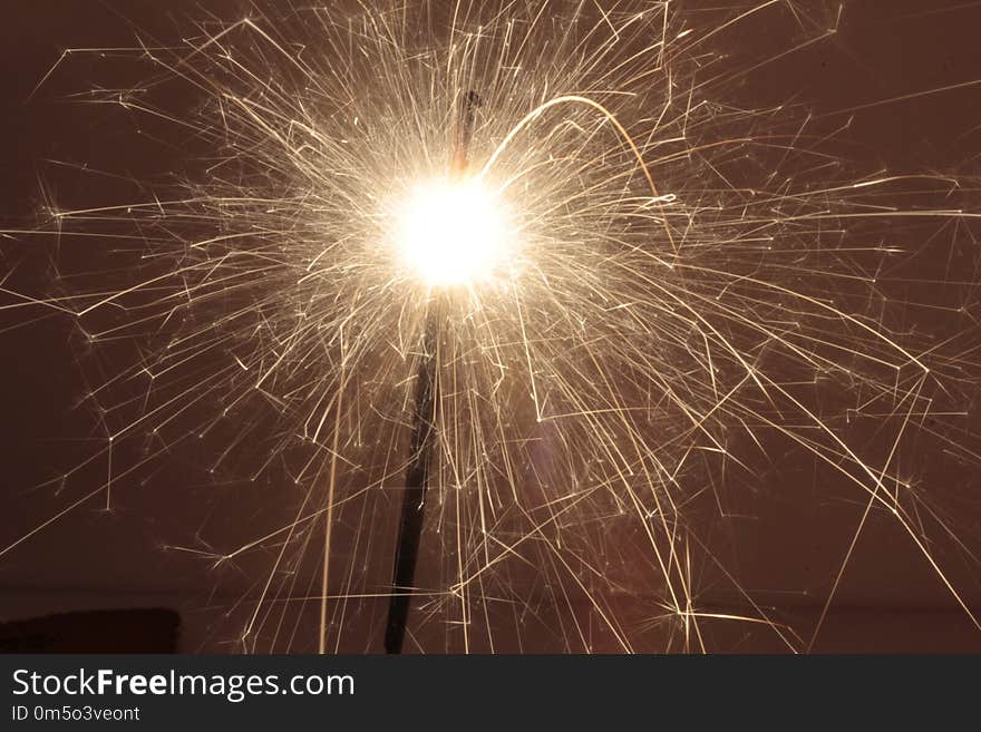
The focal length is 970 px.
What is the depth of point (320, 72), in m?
0.192
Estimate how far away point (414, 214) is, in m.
0.188
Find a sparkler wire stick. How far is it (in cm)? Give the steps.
Location: (420, 435)
Endpoints: (394, 648), (469, 91)
Size in pixels = √((469 - 394)² + (648 - 91)²) = 562 px
Physical size ≈ 11.0 cm
Distance = focal length · physical size / size in pixels = 970 · 11.0 / 562 = 19.0 cm
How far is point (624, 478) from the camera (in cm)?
19.2
